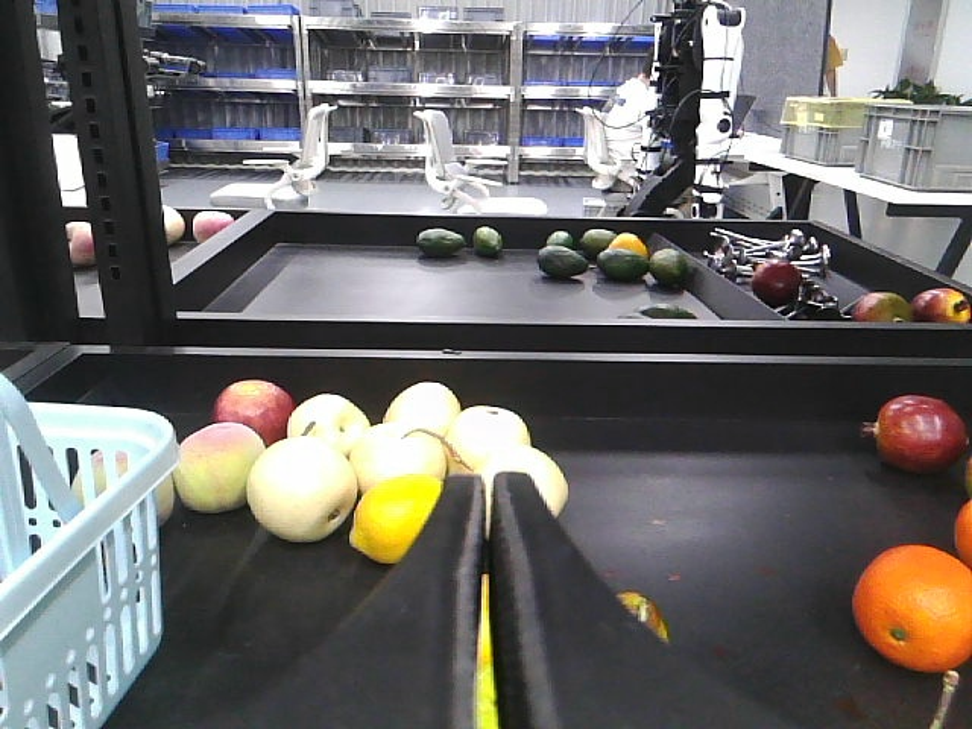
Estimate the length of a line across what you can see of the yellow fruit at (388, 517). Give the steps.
Physical size ≈ 7.0 cm
Edges: (368, 557), (412, 474)
Size in pixels = √((412 − 368)² + (557 − 474)²) = 94 px
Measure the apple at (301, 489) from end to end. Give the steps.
Physical size ≈ 8.4 cm
Edges: (258, 457), (342, 520)
Size in pixels = √((342 − 258)² + (520 − 457)²) = 105 px
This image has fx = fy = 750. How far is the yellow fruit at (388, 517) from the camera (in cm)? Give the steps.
Distance from the camera = focal length × physical size / size in pixels = 750 × 7.0 / 94 = 55.9 cm
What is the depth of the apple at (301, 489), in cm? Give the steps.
Distance from the camera = focal length × physical size / size in pixels = 750 × 8.4 / 105 = 60.0 cm
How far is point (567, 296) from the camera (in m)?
1.280
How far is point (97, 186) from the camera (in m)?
0.782
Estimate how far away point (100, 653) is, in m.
0.417
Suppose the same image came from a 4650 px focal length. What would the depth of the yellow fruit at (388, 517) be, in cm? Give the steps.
Distance from the camera = focal length × physical size / size in pixels = 4650 × 7.0 / 94 = 346.3 cm
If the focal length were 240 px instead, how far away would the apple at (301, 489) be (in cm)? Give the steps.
Distance from the camera = focal length × physical size / size in pixels = 240 × 8.4 / 105 = 19.2 cm
